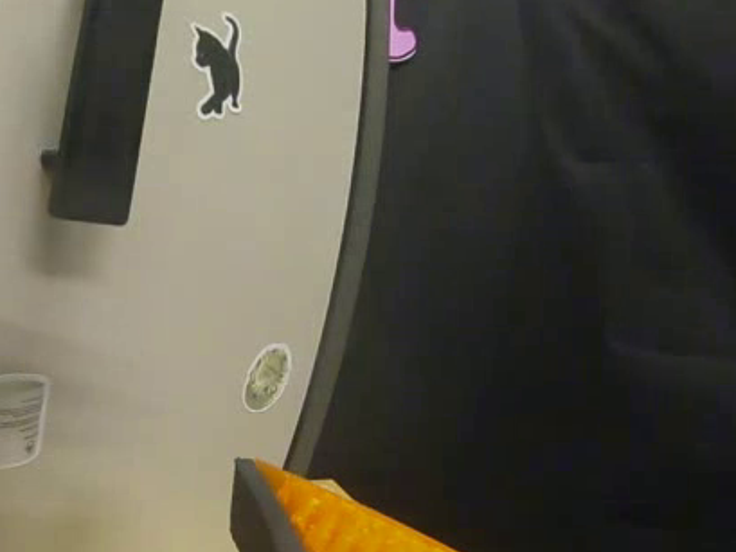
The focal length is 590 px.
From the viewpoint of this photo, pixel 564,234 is 118cm away.
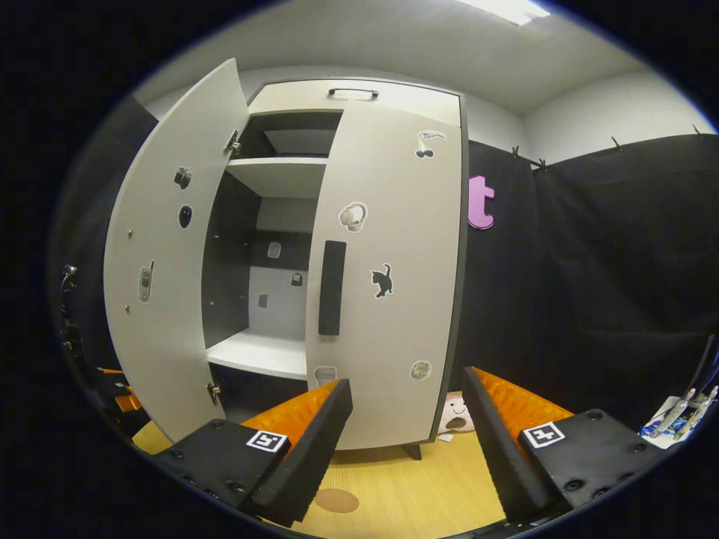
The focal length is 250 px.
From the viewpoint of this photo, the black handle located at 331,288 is 33cm away.
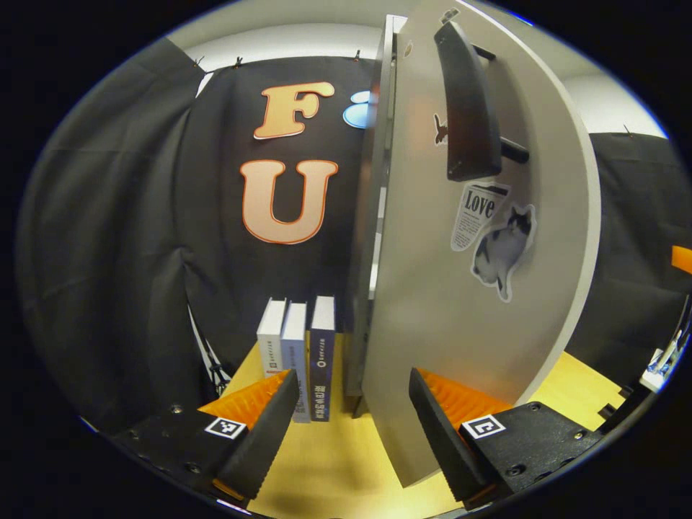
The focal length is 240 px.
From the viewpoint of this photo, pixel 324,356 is 31cm away.
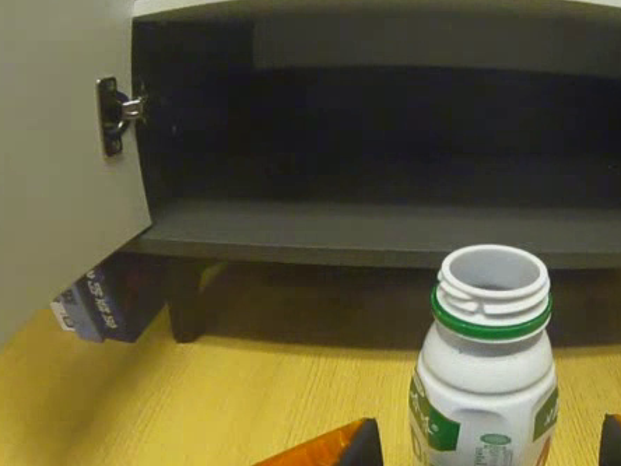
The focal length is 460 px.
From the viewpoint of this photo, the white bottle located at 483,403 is 12cm away.
